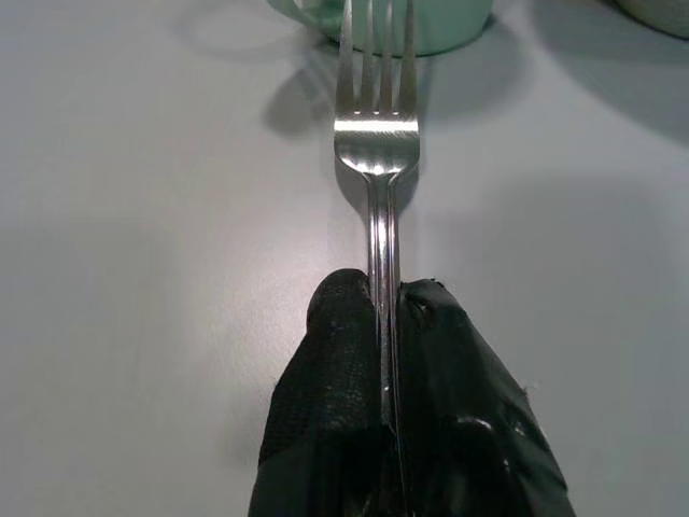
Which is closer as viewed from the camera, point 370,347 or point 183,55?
point 370,347

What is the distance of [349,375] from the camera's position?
0.216 feet

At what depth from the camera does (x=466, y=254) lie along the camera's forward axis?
0.378 ft

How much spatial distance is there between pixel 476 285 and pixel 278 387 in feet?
0.20

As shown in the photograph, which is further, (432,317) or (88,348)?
(88,348)

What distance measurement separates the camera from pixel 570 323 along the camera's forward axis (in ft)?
0.35

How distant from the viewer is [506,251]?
0.382 ft

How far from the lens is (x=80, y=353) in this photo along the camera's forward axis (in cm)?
10.6

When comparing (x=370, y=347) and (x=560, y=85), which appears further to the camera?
(x=560, y=85)

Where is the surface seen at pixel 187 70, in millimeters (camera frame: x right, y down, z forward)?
(-57, -68, 154)

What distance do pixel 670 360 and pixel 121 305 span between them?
0.445ft

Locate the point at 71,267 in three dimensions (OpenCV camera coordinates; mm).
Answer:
(-75, 2, 117)

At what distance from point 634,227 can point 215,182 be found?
0.12 metres

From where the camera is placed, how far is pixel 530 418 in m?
0.06

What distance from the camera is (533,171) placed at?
0.13 metres

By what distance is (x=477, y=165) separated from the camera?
13.1 centimetres

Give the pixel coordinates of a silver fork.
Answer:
(376, 141)

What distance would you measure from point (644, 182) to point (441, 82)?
0.232 ft
